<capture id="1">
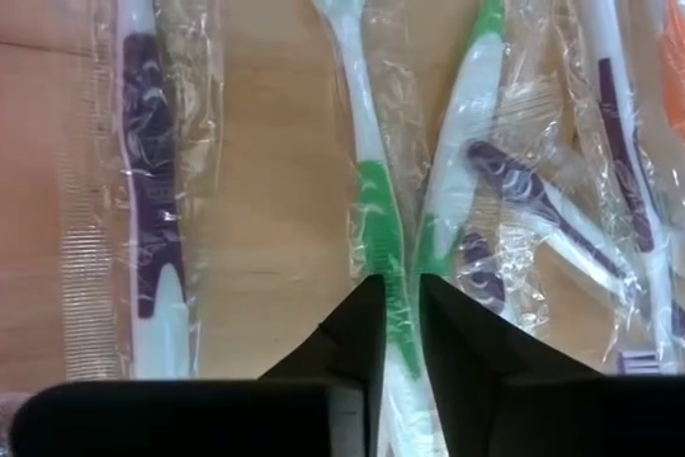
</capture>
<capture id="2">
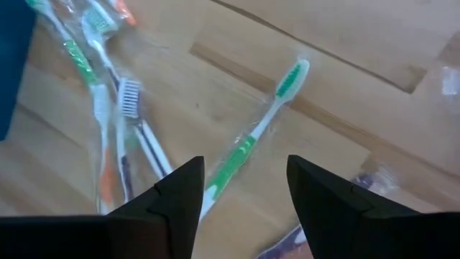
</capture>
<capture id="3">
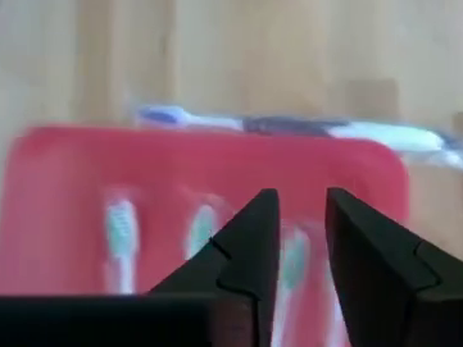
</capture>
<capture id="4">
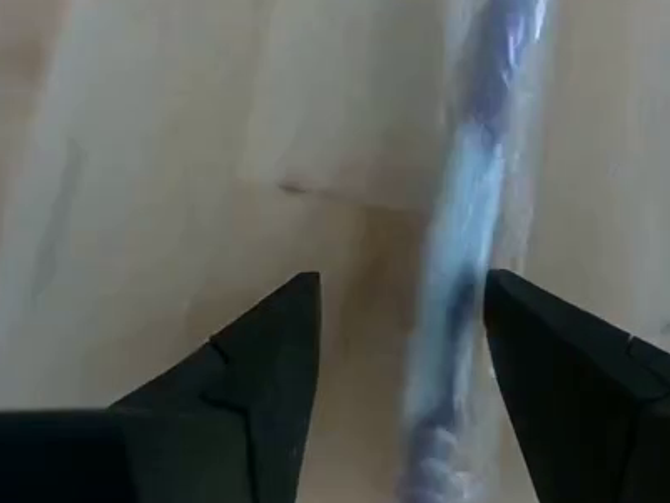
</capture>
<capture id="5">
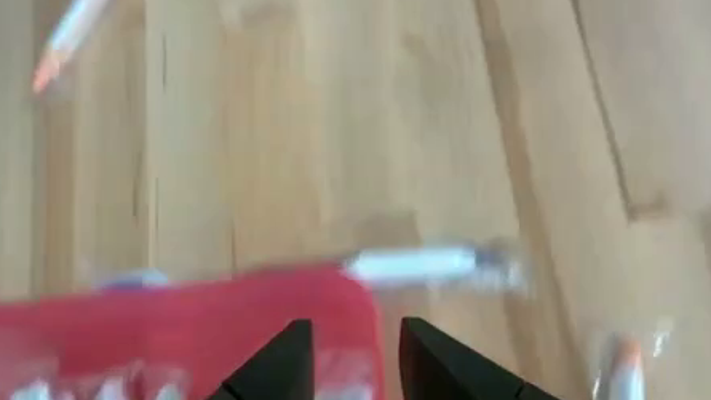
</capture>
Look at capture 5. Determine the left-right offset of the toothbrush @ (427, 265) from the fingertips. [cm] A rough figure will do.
right by 4 cm

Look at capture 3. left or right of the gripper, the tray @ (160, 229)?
left

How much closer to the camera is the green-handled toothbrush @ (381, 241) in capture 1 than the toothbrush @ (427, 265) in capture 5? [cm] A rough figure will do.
10 cm

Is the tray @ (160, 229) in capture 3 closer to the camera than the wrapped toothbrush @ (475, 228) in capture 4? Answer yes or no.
no

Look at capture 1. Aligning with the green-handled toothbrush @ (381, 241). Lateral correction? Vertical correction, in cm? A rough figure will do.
left by 1 cm, up by 1 cm

